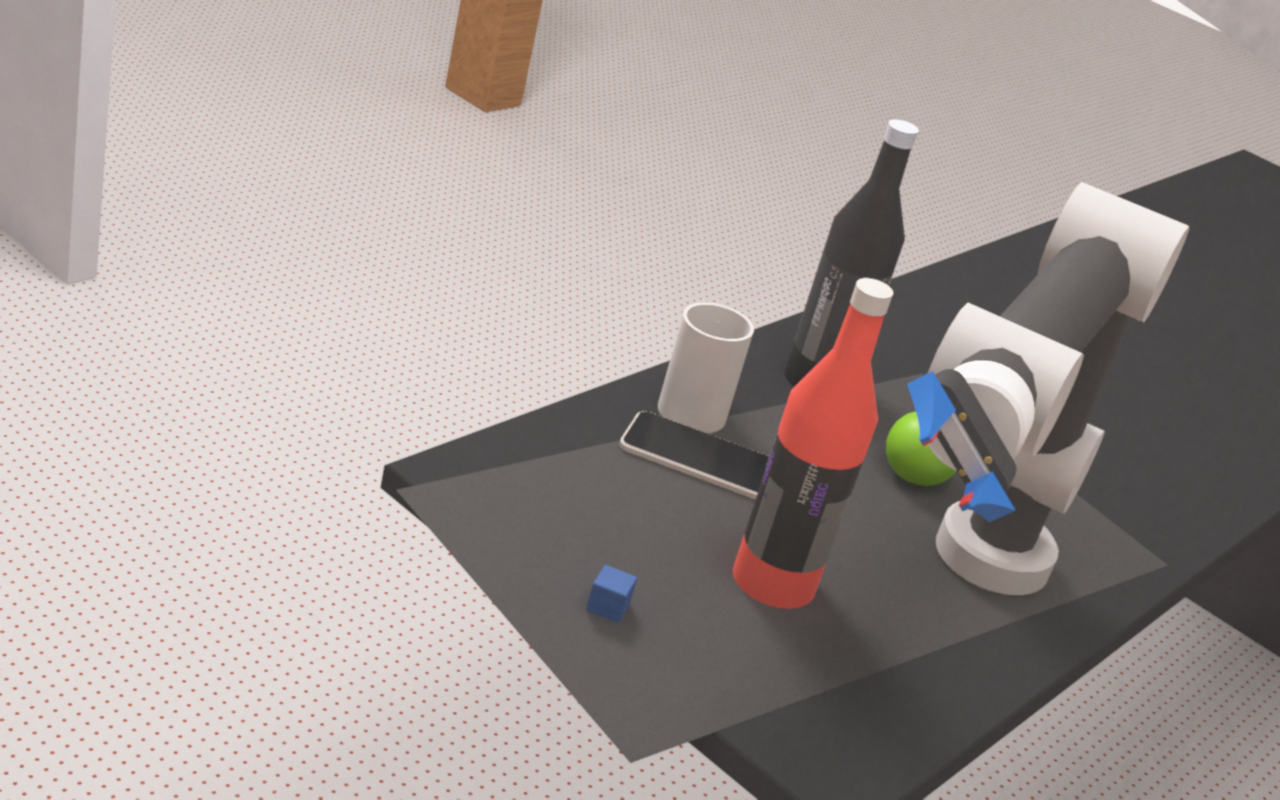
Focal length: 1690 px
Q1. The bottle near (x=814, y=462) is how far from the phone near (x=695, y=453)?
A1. Roughly 0.26 m in a straight line.

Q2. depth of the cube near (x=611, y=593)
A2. Looks like 1.39 m.

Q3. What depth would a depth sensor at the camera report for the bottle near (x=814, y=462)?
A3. That's 1.39 m.

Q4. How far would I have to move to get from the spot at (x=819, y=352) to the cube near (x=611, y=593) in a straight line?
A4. Looks like 0.48 m.

